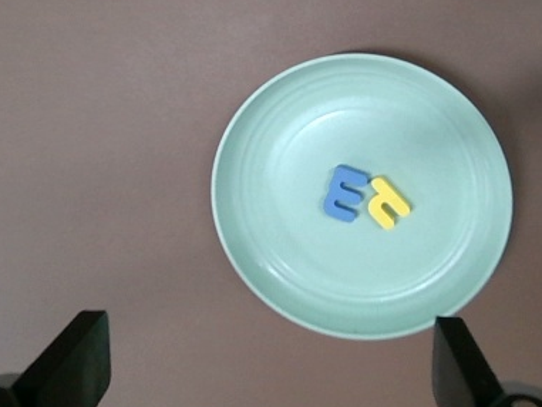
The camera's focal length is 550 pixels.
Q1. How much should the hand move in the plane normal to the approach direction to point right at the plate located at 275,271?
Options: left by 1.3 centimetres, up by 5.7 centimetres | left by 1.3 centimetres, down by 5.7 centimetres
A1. left by 1.3 centimetres, down by 5.7 centimetres

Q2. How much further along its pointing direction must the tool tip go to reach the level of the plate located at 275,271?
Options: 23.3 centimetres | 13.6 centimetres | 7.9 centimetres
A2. 23.3 centimetres

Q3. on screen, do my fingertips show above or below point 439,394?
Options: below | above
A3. above

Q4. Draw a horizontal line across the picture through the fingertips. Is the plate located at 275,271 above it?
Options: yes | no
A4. yes

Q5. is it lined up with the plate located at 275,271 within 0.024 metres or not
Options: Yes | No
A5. No

